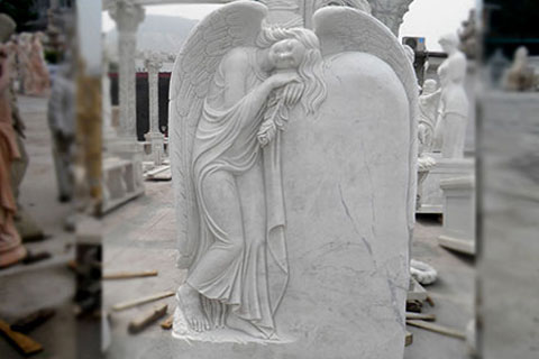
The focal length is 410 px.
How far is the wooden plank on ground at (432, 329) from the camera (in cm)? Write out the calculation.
Edge pixels: (406, 320), (466, 337)
Actual span ~ 33.9 cm
Span in pixels = sqrt((466 - 406)**2 + (337 - 320)**2) = 62 px
Distance from the camera = focal length * actual span / span in pixels = 410 * 33.9 / 62 = 224.2 cm
